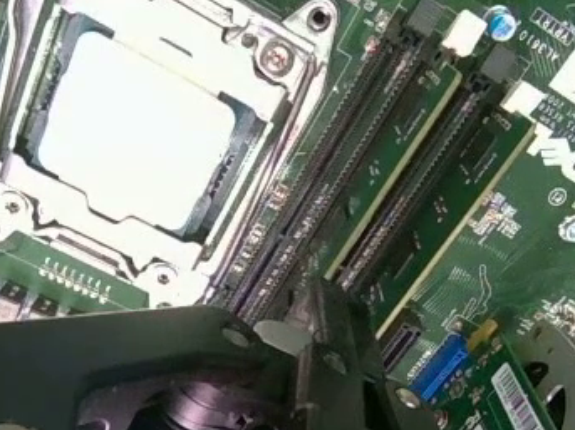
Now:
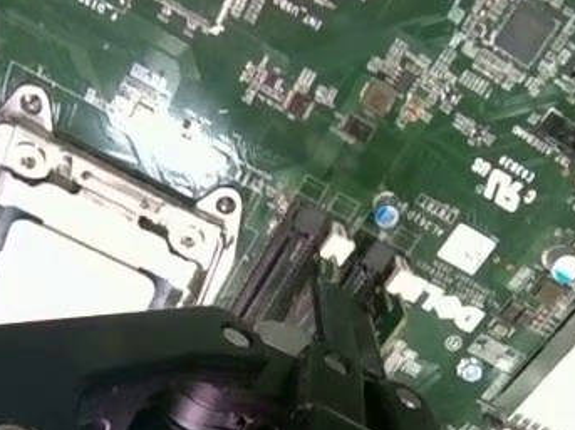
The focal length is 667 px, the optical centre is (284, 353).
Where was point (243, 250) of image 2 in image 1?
[334, 79]
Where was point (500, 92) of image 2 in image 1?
out of view
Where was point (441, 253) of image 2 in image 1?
[554, 84]
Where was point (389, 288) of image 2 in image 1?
[507, 105]
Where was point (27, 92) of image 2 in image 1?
out of view
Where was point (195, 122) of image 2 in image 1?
out of view
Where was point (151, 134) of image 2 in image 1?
out of view
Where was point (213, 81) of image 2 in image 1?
out of view
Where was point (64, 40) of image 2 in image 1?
out of view
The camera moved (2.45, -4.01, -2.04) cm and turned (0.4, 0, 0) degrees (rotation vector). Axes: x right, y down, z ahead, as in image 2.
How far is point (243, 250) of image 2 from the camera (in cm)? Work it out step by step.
In image 1: (334, 79)
Lens distortion: small
With the camera's turn undone = (334, 79) rotated by (-0.4, 0, 0) degrees = (334, 84)
Shift in y = 84 - 250 = -166 px
Pixels from centre = 84 - 353 = -269 px
Depth = (focal length × move down - pixels from centre × move ahead) / shift = (667 × (-4.01) - (-269) × (-2.04)) / (-166) = (-2674.67 - 548.76) / (-166) = -3223.43 / (-166) = 19.4 cm
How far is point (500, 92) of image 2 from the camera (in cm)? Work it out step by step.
In image 1: out of view, so can't triangulate
Depth ≈ 16.8 cm
